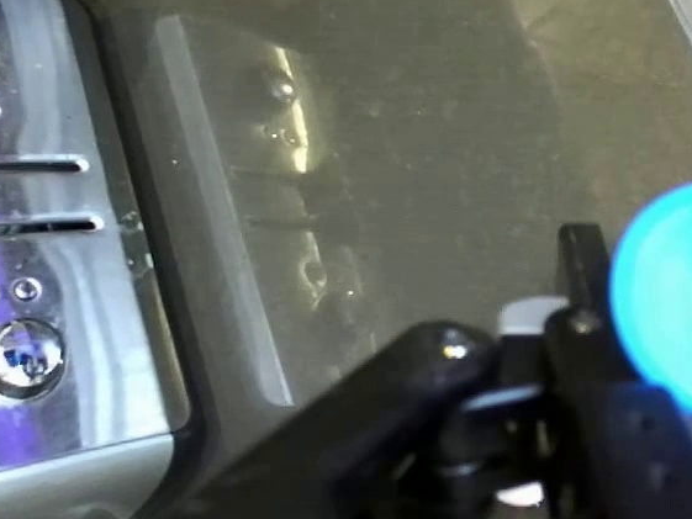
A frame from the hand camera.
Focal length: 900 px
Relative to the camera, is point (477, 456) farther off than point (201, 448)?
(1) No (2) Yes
(1)
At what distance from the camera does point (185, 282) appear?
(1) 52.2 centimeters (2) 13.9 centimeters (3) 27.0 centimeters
(1)
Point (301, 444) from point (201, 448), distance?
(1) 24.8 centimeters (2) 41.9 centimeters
(2)
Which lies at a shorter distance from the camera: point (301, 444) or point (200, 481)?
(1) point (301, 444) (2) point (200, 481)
(1)
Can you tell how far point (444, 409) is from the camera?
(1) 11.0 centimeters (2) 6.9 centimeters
(1)
